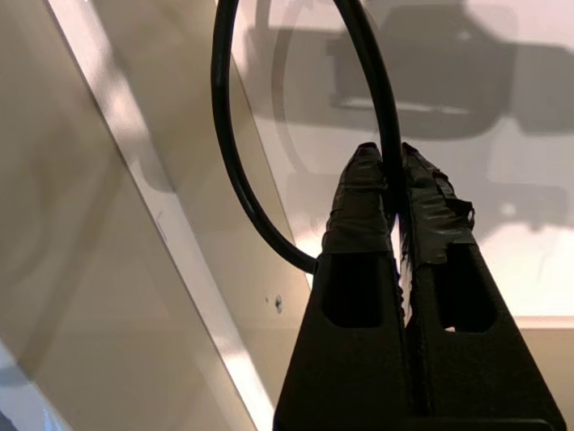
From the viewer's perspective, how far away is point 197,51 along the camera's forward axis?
18.0cm

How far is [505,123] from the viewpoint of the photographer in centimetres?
18.7

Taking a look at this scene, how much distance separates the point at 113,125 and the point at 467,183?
13.4 cm

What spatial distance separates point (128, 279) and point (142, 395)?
1.40 inches

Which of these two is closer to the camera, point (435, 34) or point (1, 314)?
point (1, 314)

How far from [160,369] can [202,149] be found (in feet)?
0.239

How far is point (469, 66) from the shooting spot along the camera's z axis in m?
0.178

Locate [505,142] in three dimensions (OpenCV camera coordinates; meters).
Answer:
(0.084, -0.028, 0.191)

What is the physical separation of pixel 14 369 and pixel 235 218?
8.9cm

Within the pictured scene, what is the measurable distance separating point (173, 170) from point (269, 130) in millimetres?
63

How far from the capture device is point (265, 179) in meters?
0.225

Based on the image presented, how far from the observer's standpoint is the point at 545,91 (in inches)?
6.94

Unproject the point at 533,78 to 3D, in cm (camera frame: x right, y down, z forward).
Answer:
(8.8, -4.9, 17.5)

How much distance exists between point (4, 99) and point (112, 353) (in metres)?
0.073

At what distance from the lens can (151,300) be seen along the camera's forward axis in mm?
170

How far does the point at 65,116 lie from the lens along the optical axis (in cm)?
14.2

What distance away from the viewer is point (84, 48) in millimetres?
142

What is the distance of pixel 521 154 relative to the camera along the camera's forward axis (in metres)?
0.192

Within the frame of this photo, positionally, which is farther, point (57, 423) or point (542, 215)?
point (542, 215)

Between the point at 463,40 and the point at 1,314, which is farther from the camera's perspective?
the point at 463,40

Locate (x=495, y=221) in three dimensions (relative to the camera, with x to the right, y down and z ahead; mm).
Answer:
(88, 3, 213)
